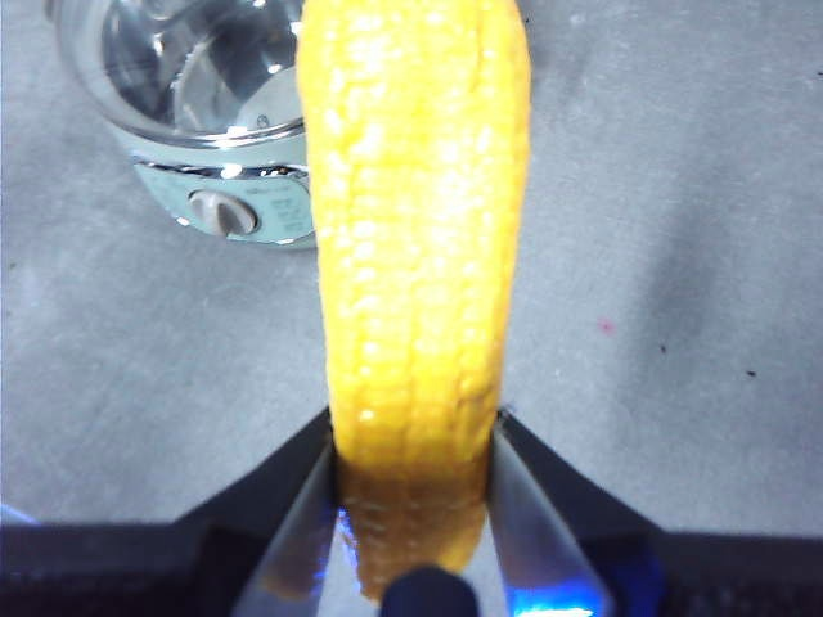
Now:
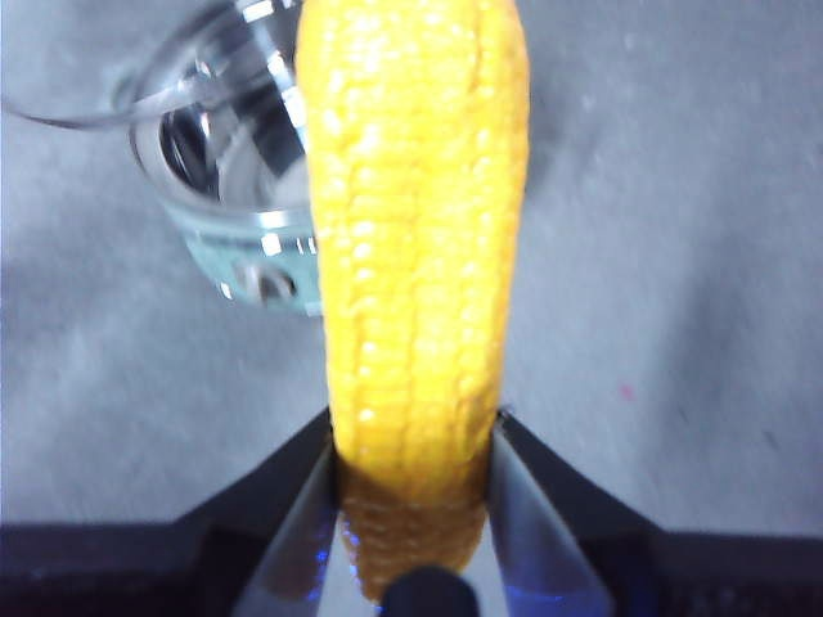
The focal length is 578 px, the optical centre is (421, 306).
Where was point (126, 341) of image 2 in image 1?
[82, 277]
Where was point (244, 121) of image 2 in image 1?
[201, 37]
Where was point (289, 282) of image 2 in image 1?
[253, 214]
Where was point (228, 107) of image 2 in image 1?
[181, 21]
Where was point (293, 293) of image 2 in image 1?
[257, 226]
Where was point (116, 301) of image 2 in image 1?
[69, 235]
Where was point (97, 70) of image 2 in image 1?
out of view
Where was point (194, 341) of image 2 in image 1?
[155, 277]
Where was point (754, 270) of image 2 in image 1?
[743, 202]
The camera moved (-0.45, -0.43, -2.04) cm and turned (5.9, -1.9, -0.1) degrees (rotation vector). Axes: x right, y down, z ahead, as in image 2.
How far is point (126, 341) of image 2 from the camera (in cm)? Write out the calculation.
In image 1: (82, 277)
Lens distortion: small
Without the rotation = (82, 277) rotated by (-5.9, 1.9, 0.1) degrees = (107, 336)
Disparity in x = 107 - 126 = -19 px
Pixels from centre = 107 - 421 = -314 px
Depth = (focal length * move right - pixels from centre * move ahead) / disparity = (578 * (-0.45) - (-314) * (-2.04)) / (-19) = (-260.1 - 640.56) / (-19) = -900.66 / (-19) = 47.4 cm
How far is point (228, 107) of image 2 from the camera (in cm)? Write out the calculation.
In image 1: (181, 21)
Lens distortion: small
Without the rotation = (181, 21) rotated by (-5.9, 1.9, 0.1) degrees = (213, 94)
Disparity in x = 213 - 228 = -15 px
Pixels from centre = 213 - 421 = -208 px
Depth = (focal length * move right - pixels from centre * move ahead) / disparity = (578 * (-0.45) - (-208) * (-2.04)) / (-15) = (-260.1 - 424.32) / (-15) = -684.42 / (-15) = 45.6 cm
